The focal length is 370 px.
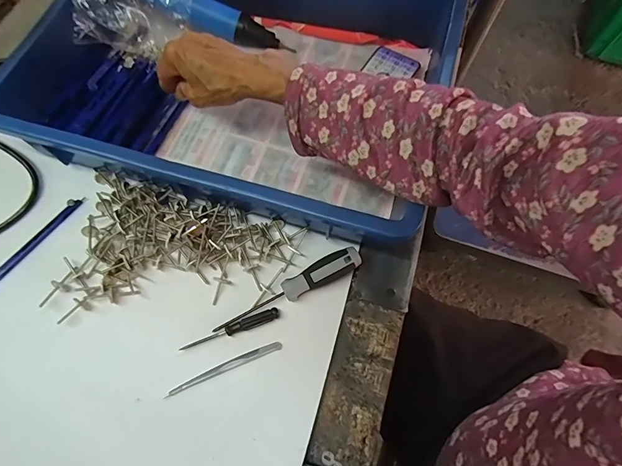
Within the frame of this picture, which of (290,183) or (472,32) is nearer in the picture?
(290,183)

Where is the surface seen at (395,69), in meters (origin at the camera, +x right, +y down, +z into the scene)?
(0.093, -0.183, 0.425)

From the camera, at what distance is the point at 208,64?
0.328 meters

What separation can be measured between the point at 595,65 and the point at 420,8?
1.376 metres

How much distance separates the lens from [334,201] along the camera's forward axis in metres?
0.385

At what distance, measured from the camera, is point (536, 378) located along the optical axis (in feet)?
1.212

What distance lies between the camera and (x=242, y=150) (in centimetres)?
40.3

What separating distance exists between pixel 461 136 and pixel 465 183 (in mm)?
32

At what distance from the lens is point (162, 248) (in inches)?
14.13

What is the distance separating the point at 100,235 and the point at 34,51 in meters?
0.212

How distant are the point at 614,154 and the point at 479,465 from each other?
220 millimetres

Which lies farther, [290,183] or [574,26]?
[574,26]

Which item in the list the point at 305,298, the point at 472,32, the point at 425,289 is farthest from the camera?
the point at 425,289

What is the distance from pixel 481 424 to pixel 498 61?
1.556 m

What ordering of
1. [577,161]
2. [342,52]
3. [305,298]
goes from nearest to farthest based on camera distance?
[577,161]
[305,298]
[342,52]

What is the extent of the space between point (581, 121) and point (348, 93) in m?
0.153

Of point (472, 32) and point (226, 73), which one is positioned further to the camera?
point (472, 32)

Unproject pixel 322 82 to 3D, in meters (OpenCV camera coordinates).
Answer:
(0.009, -0.121, 0.303)

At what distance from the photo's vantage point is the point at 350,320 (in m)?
0.347

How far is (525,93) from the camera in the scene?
4.559ft

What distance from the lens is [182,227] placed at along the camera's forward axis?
0.352 m

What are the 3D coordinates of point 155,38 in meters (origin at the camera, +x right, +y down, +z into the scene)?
(-0.191, -0.237, 0.446)

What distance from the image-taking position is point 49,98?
1.302ft
